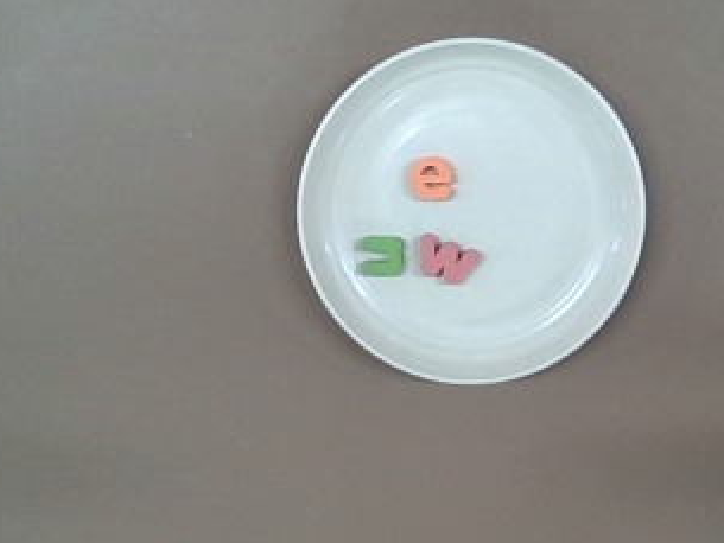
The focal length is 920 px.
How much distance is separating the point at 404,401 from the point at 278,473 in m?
0.093

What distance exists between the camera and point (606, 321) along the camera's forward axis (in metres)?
0.546

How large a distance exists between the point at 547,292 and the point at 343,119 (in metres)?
0.157

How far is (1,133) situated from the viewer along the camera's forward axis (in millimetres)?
574

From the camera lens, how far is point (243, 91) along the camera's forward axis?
1.812 feet

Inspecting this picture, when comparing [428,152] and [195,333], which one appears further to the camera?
[195,333]

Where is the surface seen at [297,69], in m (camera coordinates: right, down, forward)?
(-0.036, -0.117, 0.546)

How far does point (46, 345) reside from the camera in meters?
0.592

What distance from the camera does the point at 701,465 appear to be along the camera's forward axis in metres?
0.553

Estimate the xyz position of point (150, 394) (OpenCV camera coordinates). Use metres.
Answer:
(-0.130, 0.078, 0.589)

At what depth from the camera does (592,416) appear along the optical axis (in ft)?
1.826

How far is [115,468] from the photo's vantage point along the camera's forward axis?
1.971ft

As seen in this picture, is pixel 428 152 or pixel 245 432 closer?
pixel 428 152

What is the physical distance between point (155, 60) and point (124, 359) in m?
0.183

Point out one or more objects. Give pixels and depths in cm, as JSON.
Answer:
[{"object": "beige plate", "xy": [554, 122], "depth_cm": 52.3}]

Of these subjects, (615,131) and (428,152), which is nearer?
(615,131)

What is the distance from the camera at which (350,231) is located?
1.807ft

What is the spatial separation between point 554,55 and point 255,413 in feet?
0.931
